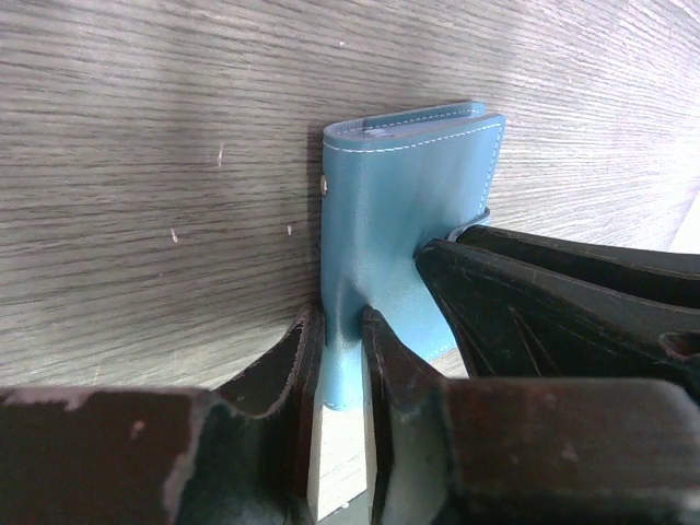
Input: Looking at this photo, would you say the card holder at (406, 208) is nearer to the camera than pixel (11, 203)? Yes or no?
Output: No.
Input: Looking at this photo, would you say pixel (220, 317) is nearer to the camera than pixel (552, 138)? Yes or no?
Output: Yes.
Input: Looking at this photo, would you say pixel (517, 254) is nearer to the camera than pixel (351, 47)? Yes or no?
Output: No.
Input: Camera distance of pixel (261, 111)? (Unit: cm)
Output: Around 10.8 centimetres.
